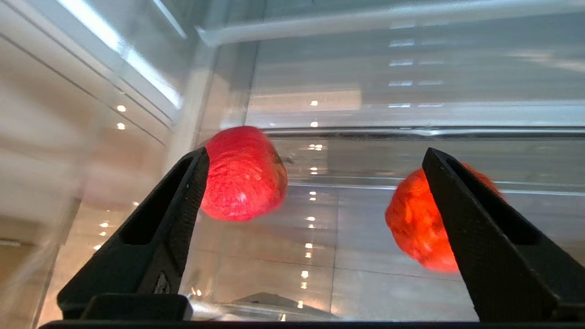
Tell me the distance between the camera and the point at [517, 84]. (in meters)
0.289 m

How far is the point at [411, 73] located from the point at [439, 87] (meters)?
0.032 m

For the log: distance between the point at [399, 57] and the point at [517, 25] (meters)?
0.112 m

